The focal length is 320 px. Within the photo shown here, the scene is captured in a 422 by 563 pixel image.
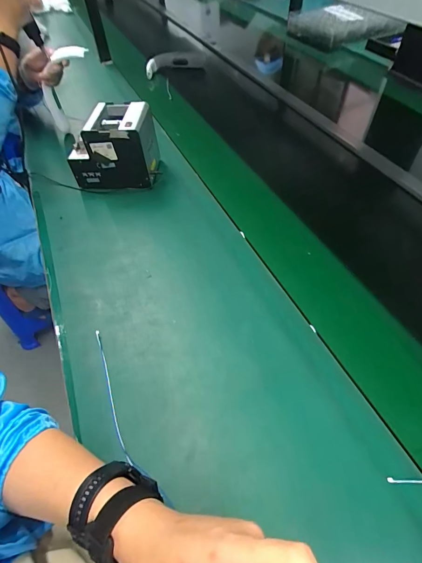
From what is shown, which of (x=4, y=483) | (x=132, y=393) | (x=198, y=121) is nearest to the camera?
(x=4, y=483)

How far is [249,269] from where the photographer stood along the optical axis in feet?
1.955

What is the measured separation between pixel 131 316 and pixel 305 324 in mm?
299

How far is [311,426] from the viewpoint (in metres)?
0.431

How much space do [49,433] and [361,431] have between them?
15.38 inches

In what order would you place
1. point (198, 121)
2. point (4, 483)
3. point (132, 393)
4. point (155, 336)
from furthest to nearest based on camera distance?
point (198, 121) > point (155, 336) > point (132, 393) > point (4, 483)

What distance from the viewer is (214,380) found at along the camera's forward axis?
0.480 meters

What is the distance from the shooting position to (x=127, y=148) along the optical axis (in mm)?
698

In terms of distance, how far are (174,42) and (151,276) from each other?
1.885 meters

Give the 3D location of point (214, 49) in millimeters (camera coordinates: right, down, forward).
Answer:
(16, -1032, 1419)

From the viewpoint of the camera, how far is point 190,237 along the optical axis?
2.206 feet

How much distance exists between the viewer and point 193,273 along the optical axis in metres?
0.602

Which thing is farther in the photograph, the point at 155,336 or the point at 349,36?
the point at 349,36

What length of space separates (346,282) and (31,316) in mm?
1173

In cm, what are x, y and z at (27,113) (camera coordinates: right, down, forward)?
(-60.2, -55.3, 104.8)

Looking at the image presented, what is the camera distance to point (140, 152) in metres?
0.707

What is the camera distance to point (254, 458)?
417 mm

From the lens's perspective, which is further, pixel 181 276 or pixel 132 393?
pixel 181 276

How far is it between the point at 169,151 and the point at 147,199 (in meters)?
0.185

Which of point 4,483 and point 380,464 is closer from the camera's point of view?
point 4,483

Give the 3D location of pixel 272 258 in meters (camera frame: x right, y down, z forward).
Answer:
(0.151, -0.056, 0.780)

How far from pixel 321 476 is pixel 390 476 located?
0.084 m

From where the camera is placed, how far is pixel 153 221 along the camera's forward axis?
719 mm
